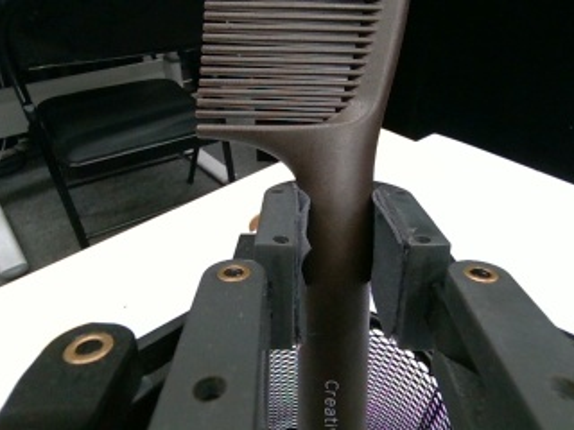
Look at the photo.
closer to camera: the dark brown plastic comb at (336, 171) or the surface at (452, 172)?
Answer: dark brown plastic comb at (336, 171)
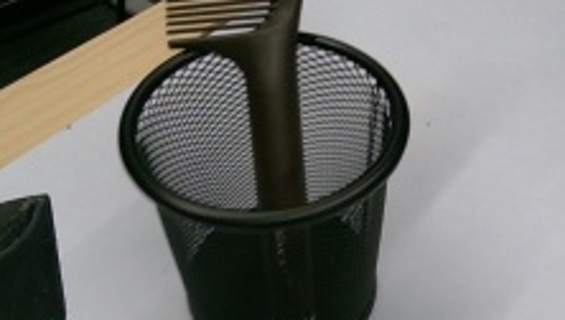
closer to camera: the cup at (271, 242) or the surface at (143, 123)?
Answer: cup at (271, 242)
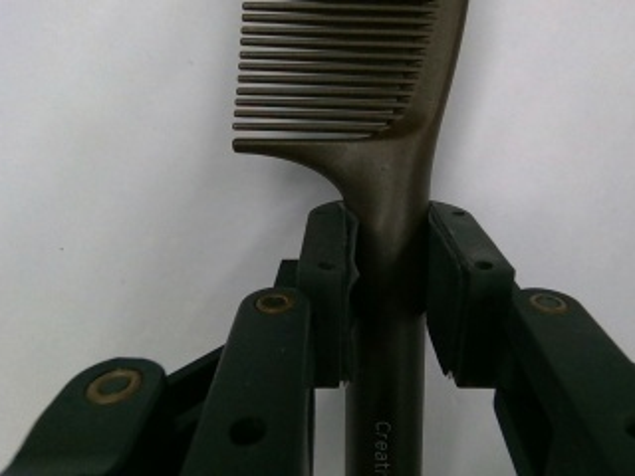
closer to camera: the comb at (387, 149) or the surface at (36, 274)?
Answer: comb at (387, 149)
